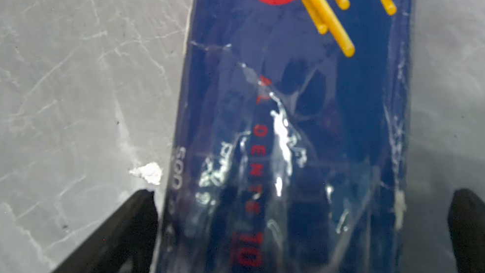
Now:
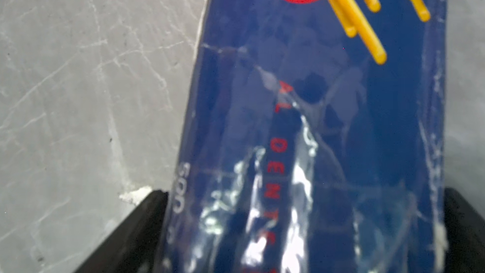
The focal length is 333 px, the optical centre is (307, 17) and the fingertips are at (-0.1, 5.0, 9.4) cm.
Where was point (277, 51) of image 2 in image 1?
[257, 48]
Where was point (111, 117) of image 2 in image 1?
[116, 102]
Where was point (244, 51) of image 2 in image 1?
[228, 49]
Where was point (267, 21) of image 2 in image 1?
[247, 21]
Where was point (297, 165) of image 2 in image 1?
[277, 147]
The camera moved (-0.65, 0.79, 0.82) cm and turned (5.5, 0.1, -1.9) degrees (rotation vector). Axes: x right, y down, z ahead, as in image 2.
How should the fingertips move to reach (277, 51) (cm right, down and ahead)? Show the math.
Same point in image 1: (257, 48)
Lens distortion: small
Corrected for the turn = (257, 48) rotated by (-5.5, -0.1, 1.9) degrees = (254, 79)
Parallax in y = 79 − 51 = 28 px
Pixels from centre = 79 − 17 = 62 px
Depth = (focal length × move down − pixels from centre × move ahead) / parallax = (333 × 0.79 − 62 × 0.82) / 28 = (263.07 − 50.84) / 28 = 212.23 / 28 = 7.6 cm
Right of the camera = (x − centre x) × depth / focal length = (277 − 307) × 7.6 / 333 = -0.7 cm
Down from the camera = (y − centre y) × depth / focal length = (51 − 17) × 7.6 / 333 = 0.8 cm
From the fingertips = (right, down, depth) − fingertips = (-0.7, 0.8, 7.6) − (-0.1, 5.0, 9.4) = (-0.6, -4.2, -1.8) cm
Would closing now pinch that exact spot? no
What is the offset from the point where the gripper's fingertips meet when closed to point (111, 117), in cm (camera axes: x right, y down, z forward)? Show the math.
Same point in image 1: (116, 102)
Lens distortion: small
Corrected for the turn = (116, 102) rotated by (-5.5, -0.1, 1.9) degrees = (106, 130)
Parallax in y = 130 − 117 = 13 px
Pixels from centre = 130 − 17 = 113 px
Depth = (focal length × move down − pixels from centre × move ahead) / parallax = (333 × 0.79 − 113 × 0.82) / 13 = (263.07 − 92.66) / 13 = 170.41 / 13 = 13.1 cm
Right of the camera ≈ -7.7 cm
Down from the camera ≈ 3.7 cm
From the fingertips = (right, down, depth) − fingertips = (-7.7, 3.7, 13.1) − (-0.1, 5.0, 9.4) = (-7.6, -1.3, 3.7) cm
Would closing now pinch that exact spot? no
